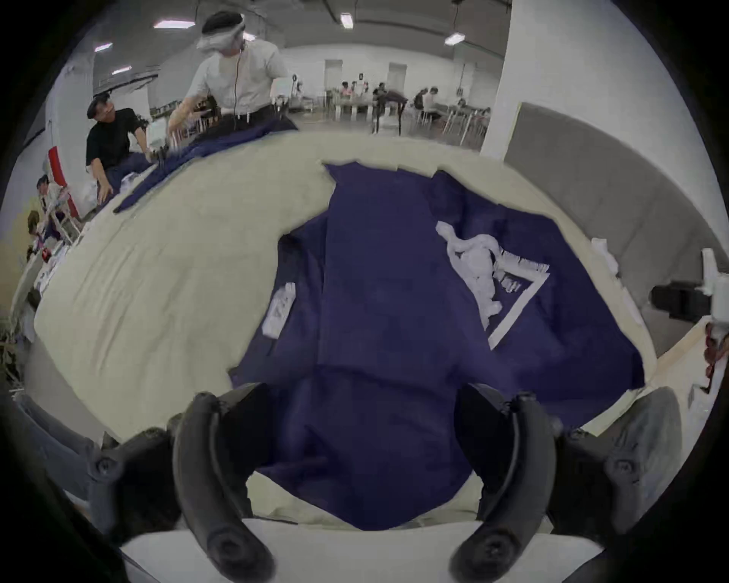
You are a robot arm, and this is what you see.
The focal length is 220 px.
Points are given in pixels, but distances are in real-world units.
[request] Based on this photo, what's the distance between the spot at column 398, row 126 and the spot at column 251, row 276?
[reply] 314.6 centimetres
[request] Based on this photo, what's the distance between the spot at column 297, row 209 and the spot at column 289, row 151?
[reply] 40.2 centimetres
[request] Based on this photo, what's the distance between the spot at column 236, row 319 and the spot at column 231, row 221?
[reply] 20.0 centimetres
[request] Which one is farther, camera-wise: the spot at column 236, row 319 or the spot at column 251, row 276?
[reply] The spot at column 251, row 276
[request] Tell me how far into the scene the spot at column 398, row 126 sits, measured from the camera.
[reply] 235.8 centimetres
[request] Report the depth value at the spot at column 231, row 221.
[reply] 30.1 centimetres
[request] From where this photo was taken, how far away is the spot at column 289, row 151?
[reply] 55.7 centimetres
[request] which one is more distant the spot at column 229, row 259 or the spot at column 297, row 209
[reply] The spot at column 297, row 209
